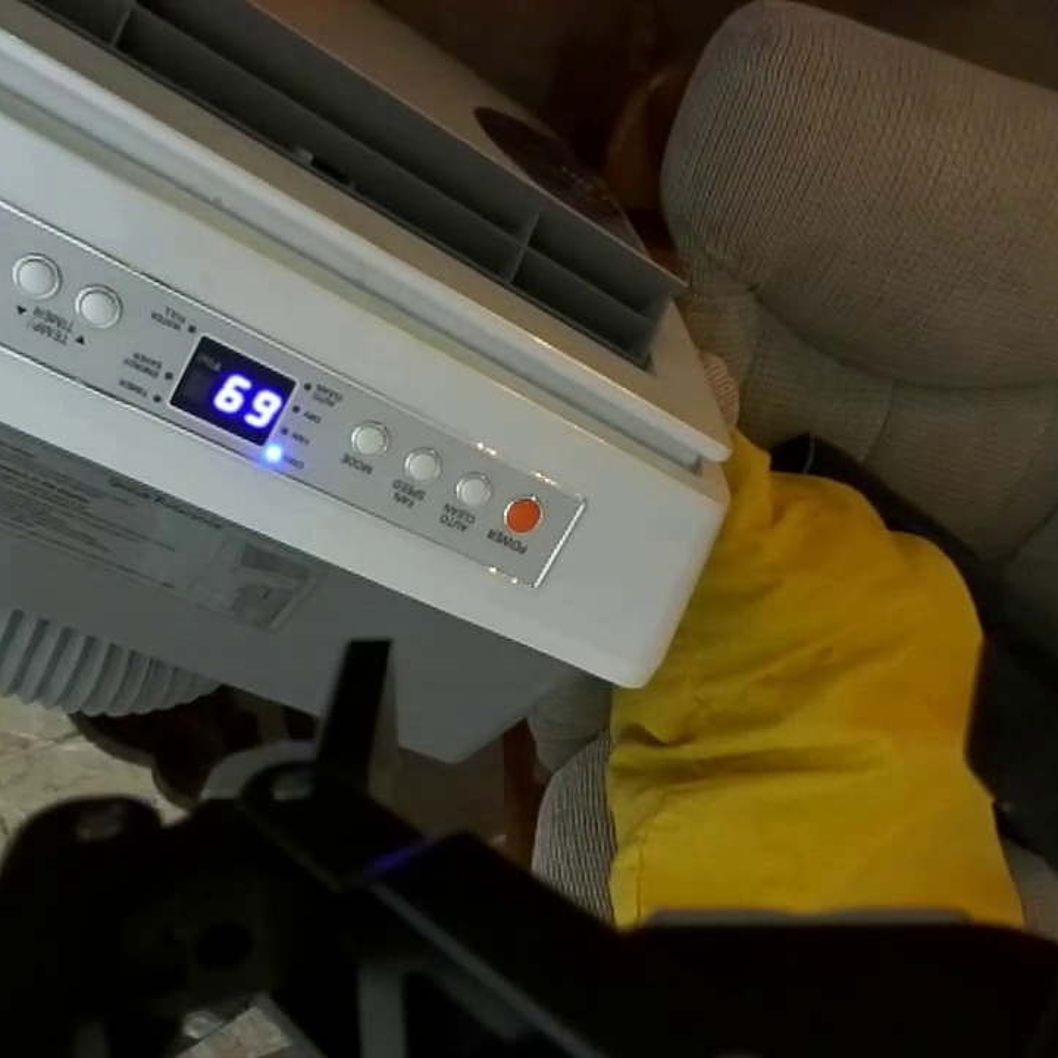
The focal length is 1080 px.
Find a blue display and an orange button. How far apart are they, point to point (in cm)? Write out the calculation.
Blue display: at (235, 394), depth ~ 42.3 cm
Orange button: at (522, 512), depth ~ 47.5 cm
Gap across the image ~ 12.3 cm
Depth gap = 47.5 - 42.3 = 5.2 cm
Straight-line distance = sqrt(gap across the image**2 + depth gap**2) = sqrt(12.3**2 + 5.2**2) = 13.4 cm
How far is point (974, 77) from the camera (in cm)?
78.0
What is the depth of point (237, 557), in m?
0.485
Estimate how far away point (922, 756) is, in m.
0.635
